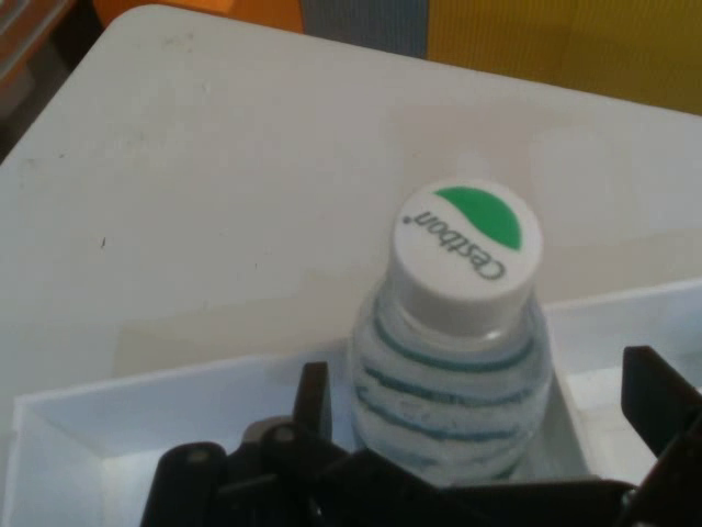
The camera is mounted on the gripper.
[request] What is the depth value of the point at 682,109? Report lengths in inches.
[reply] It's 26.2 inches away.
[request] What distance is there between the point at 514,220 and the bottle at 460,340? Report lengths in inches.
[reply] It's about 1.2 inches.
[request] Distance of the bottle at 460,340 from camera < 2.4 inches?
[reply] No
[request] depth check: the point at 602,404 beyond the point at 632,389?
[reply] Yes
